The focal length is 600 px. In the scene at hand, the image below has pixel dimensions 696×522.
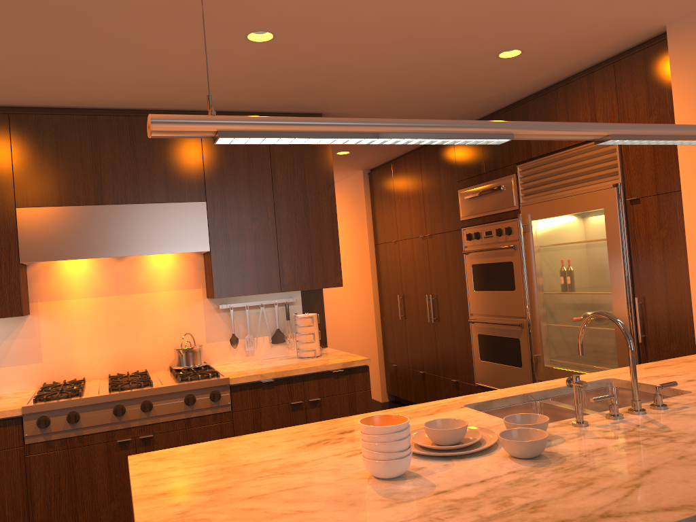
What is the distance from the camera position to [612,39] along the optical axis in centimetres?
321

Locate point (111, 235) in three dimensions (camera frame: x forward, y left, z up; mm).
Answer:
(3632, 1423, 154)

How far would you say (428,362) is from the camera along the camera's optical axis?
18.8ft

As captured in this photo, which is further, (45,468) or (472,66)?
(472,66)

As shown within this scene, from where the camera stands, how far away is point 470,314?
5007 millimetres

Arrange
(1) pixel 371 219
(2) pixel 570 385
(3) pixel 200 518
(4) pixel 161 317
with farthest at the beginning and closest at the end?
(1) pixel 371 219, (4) pixel 161 317, (2) pixel 570 385, (3) pixel 200 518

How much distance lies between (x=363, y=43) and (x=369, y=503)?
7.43 ft

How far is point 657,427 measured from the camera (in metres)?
1.86

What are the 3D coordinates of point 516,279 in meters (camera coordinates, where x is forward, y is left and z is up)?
(4.40, -1.23, -0.14)

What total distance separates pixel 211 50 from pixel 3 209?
1.58 m

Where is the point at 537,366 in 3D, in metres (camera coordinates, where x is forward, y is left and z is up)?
(4.22, -1.33, -0.74)

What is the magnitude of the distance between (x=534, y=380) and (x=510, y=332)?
1.29 ft

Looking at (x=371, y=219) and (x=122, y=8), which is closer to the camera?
(x=122, y=8)

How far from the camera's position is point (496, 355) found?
4699 mm

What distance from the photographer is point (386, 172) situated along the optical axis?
248 inches

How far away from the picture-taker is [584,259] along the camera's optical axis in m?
3.77

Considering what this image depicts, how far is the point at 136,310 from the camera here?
13.0ft

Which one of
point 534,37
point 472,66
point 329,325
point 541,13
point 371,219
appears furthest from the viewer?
point 329,325

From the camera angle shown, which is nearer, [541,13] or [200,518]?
[200,518]

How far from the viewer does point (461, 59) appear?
3336 millimetres

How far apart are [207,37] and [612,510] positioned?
2455 mm

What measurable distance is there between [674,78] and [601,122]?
546 mm

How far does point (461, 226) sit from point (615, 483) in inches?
146
